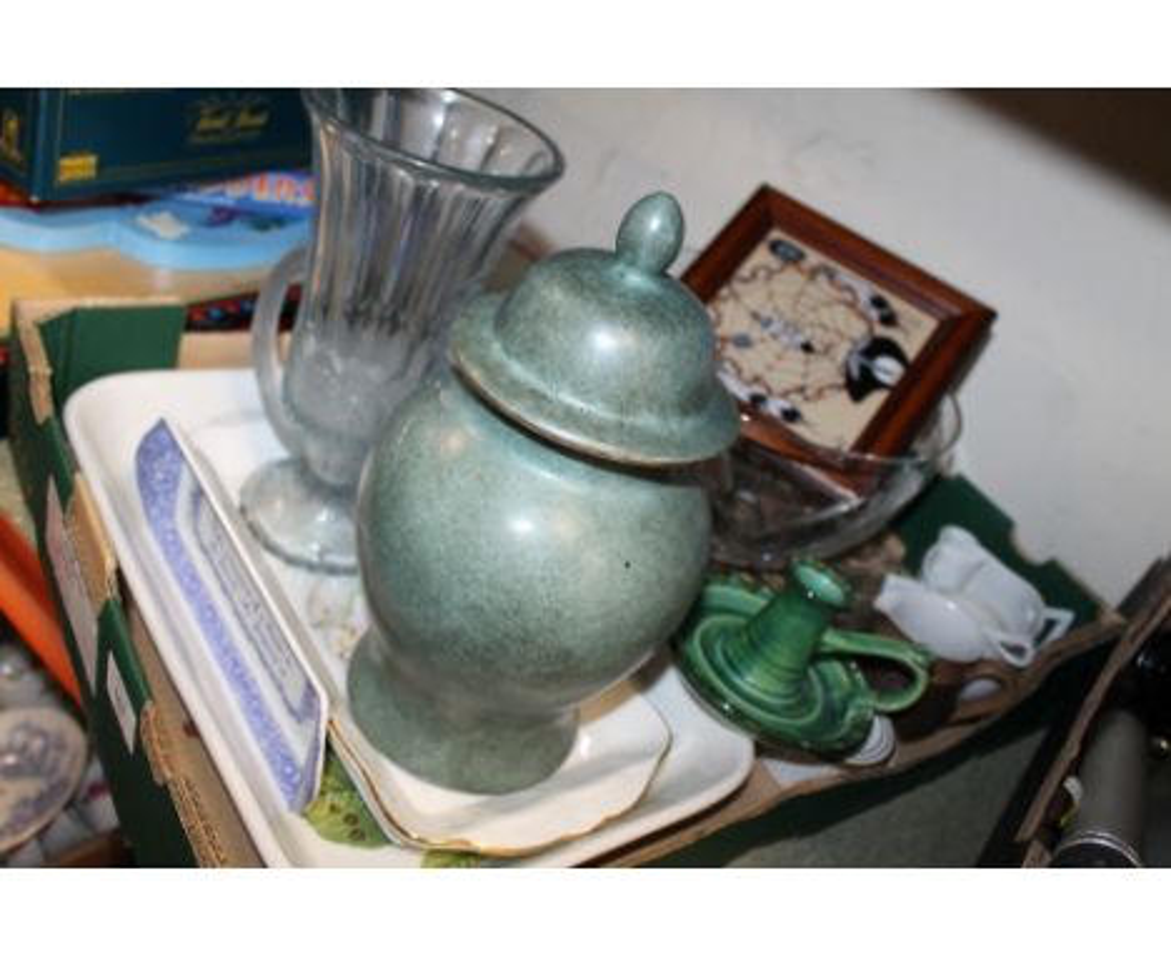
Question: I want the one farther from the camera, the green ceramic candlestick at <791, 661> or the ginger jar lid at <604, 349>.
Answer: the green ceramic candlestick

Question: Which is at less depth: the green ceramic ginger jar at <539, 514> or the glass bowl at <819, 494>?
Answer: the green ceramic ginger jar

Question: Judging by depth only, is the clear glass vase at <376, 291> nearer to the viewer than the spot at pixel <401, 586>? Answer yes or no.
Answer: no

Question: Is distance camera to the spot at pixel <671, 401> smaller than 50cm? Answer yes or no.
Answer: no

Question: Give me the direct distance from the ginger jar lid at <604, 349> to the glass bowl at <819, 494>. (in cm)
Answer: 29.7cm

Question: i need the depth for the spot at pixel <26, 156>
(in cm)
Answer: 103.8cm

